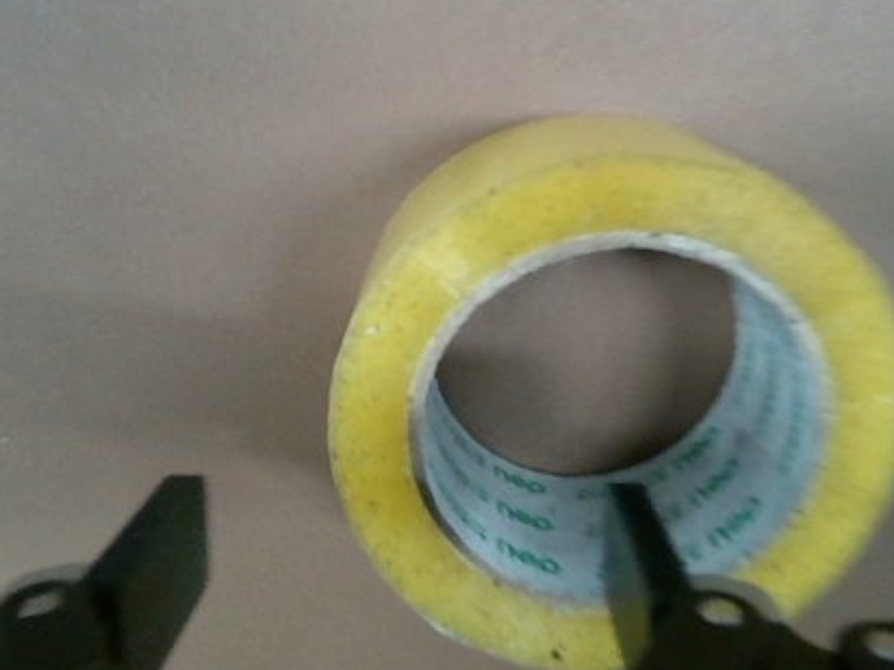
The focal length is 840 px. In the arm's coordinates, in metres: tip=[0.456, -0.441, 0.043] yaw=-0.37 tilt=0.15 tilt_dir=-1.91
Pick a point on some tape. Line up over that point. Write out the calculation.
Tape: at (771, 495)
Going straight down, the gripper lands at: (405, 541)
Offset right in the image ≈ 0.073 m
Offset up in the image ≈ 0.006 m
Image right, in the arm's axes = (cos(yaw), sin(yaw)) = (cos(-0.37), sin(-0.37)) = (0.932, -0.362)
Image up, in the arm's axes = (-sin(yaw), cos(yaw)) = (0.362, 0.932)
Move = offset right × image right + offset up × image up = 0.073 × (0.932, -0.362) + 0.006 × (0.362, 0.932) = (0.070, -0.021) m
Goal = tip + move = (0.456, -0.441) + (0.070, -0.021) = (0.526, -0.462) m
Length of the move = √(0.070² + (-0.021)²) = 0.073 m
Already lined up (within 0.02 m)? 0.073 ≥ 0.02, so no
